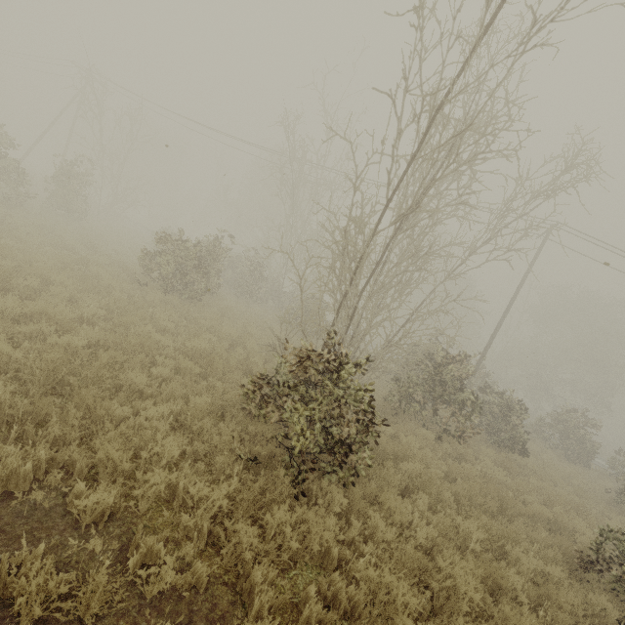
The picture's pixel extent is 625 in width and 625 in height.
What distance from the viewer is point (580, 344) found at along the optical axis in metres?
32.8

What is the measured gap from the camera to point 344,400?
5184 millimetres

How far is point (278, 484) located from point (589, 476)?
866 inches

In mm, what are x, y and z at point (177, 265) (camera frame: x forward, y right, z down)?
(13703, -5931, -2077)

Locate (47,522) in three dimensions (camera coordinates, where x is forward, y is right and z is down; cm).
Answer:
(325, -276, 219)

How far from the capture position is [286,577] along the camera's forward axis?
3.86 m

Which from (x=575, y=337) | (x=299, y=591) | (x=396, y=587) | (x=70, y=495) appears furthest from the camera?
(x=575, y=337)

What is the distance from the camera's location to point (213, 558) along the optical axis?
3.68m

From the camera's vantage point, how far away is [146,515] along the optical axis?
382 centimetres

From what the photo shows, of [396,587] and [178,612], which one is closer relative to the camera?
[178,612]

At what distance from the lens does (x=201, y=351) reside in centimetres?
862

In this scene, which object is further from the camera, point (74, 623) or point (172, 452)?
point (172, 452)

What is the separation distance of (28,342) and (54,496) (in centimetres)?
380

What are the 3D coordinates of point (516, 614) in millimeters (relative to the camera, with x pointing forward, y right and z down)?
(4727, 3080, 4571)

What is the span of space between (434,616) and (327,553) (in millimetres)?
1711

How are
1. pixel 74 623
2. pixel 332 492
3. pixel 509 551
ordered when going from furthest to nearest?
pixel 509 551 > pixel 332 492 > pixel 74 623

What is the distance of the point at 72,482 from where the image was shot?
3.76 metres

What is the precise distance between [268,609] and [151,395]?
13.6ft

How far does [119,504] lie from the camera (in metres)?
3.65

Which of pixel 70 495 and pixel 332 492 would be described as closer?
pixel 70 495

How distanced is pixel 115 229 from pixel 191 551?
29.8 m
